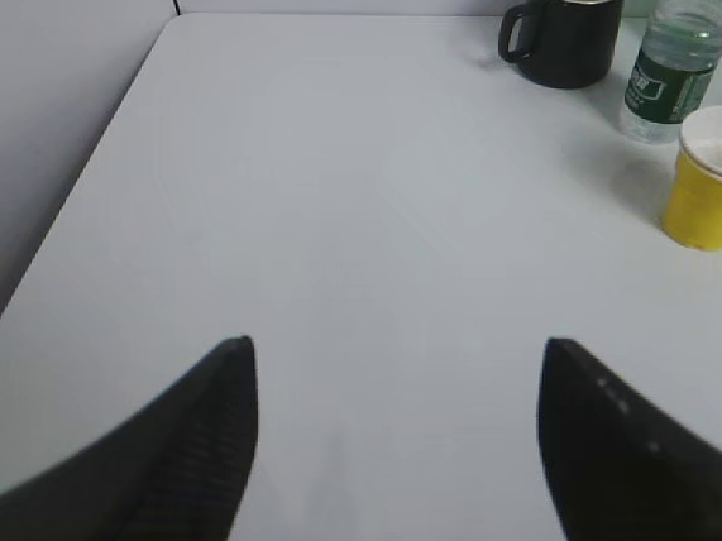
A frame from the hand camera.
is the bottle at 694,17 on the gripper's right side
Reply YES or NO.
YES
Give the up/down error between the gripper's forward axis and the bottle at 694,17, measured in the wrist camera view. (in centimetres)
up: 4.8 centimetres
how far forward along the gripper's axis is the bottle at 694,17 relative to the finger tips
(in centimetres)
37.9 centimetres
